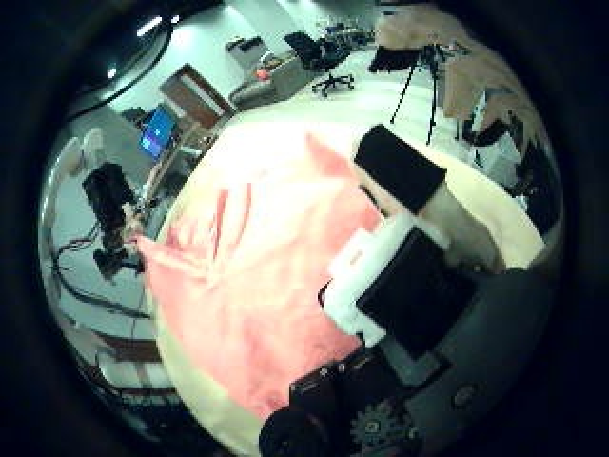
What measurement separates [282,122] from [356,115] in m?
1.48

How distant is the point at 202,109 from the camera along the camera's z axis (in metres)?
2.68

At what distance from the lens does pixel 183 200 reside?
0.36 m

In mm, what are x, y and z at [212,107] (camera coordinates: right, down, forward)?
(-2447, -3264, 2831)

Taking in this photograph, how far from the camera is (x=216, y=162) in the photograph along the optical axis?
340 mm

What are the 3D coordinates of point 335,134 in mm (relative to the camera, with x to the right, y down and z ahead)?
(51, -130, 181)

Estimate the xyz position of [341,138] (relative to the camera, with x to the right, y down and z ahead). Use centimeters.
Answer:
(5.7, -11.9, 17.4)

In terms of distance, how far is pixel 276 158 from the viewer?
0.698 feet

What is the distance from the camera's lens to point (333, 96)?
154.1 cm

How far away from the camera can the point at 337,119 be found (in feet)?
4.28

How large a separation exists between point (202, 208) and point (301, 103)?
7.862 feet

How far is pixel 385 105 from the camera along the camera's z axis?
3.584ft

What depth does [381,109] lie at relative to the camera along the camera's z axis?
1.10m

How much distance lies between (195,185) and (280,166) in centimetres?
32.6

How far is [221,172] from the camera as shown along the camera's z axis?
29.3 centimetres
